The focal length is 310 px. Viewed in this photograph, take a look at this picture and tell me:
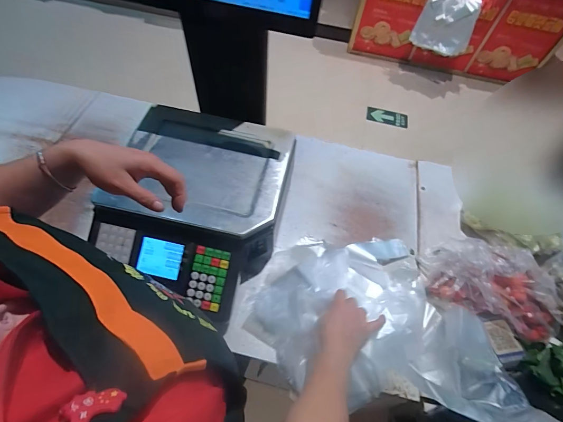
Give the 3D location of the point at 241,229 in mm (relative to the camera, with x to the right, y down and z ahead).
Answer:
(-75, 34, 578)

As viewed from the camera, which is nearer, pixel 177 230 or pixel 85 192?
pixel 177 230

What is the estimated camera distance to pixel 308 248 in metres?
0.701

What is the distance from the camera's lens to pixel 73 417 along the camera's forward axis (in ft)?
0.553

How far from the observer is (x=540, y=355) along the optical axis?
563mm

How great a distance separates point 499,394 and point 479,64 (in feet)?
7.512

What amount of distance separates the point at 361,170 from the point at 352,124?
1.304m

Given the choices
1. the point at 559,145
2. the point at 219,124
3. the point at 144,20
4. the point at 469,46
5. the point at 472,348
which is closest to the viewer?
the point at 472,348

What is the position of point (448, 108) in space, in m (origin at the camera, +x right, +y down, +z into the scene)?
(1.057, -0.646, 1.965)

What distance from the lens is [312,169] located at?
84.0 cm

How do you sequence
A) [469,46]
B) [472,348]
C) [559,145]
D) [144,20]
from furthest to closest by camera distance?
[144,20] > [469,46] > [559,145] > [472,348]

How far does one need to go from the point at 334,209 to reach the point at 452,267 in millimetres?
294

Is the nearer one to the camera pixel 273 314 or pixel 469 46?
pixel 273 314

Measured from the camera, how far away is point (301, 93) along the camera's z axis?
6.757 ft

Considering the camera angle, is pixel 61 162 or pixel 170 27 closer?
pixel 61 162

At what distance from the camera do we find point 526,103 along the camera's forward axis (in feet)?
5.185

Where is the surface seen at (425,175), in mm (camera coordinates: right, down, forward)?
(398, -99, 861)

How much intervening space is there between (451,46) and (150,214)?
214.8 cm

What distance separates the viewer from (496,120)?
1712mm

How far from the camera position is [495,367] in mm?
556

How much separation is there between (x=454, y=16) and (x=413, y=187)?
1.517 metres

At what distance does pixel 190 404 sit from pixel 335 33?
8.459 ft

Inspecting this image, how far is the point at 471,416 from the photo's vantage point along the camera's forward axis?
0.446 m
